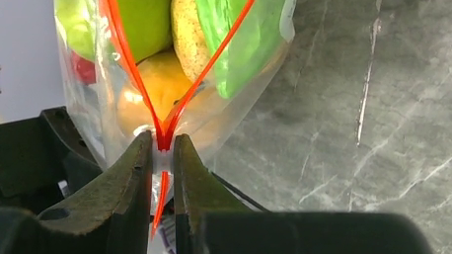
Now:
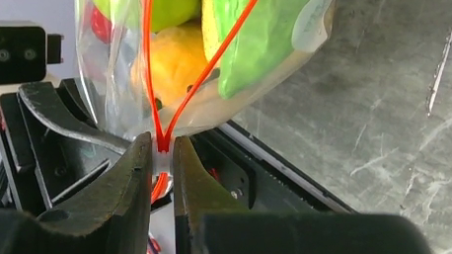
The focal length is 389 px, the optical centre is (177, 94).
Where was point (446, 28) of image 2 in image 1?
[364, 69]
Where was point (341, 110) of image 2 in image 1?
[287, 143]
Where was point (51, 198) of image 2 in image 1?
hidden
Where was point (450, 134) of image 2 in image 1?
[376, 161]
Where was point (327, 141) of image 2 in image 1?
[276, 172]
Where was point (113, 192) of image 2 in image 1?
on the gripper
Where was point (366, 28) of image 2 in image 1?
[301, 69]
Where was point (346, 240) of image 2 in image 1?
on the gripper
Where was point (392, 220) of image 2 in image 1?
on the gripper
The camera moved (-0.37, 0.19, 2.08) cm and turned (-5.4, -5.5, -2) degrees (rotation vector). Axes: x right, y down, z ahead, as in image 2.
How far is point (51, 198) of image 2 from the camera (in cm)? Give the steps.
Match in image 1: hidden, so can't triangulate
Depth ≈ 21.9 cm
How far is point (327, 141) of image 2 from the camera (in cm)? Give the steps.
Match in image 1: (276, 172)
Lens distortion: small
With the camera's turn undone = (276, 172) rotated by (5.4, 5.5, 2) degrees = (313, 140)
Disparity in x = 313 - 327 = -14 px
Pixels from centre = 313 - 177 = 136 px
Depth = (focal length × move right - pixels from centre × move ahead) / disparity = (389 × (-0.37) - 136 × 2.08) / (-14) = (-143.93 - 282.88) / (-14) = -426.81 / (-14) = 30.5 cm
